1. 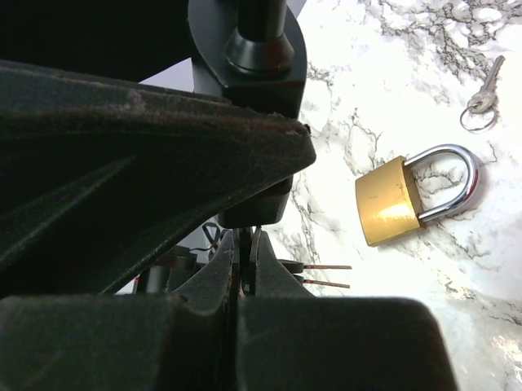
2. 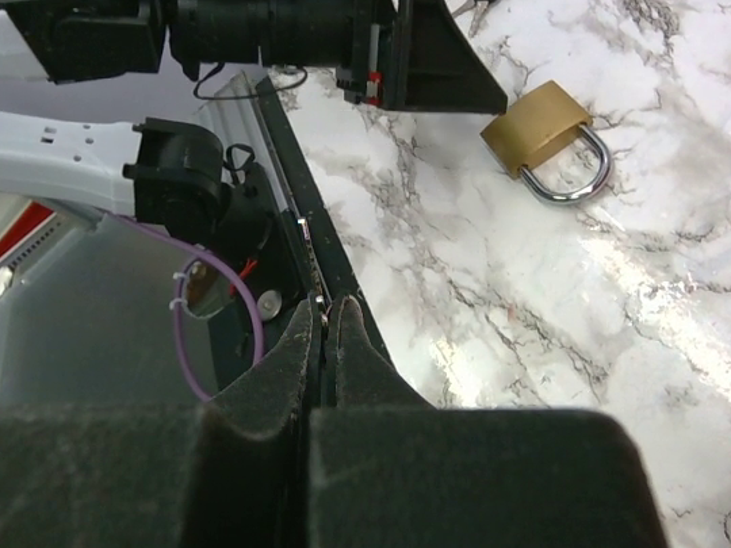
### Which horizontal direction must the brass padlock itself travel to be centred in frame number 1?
left

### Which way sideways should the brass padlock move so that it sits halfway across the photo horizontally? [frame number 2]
left

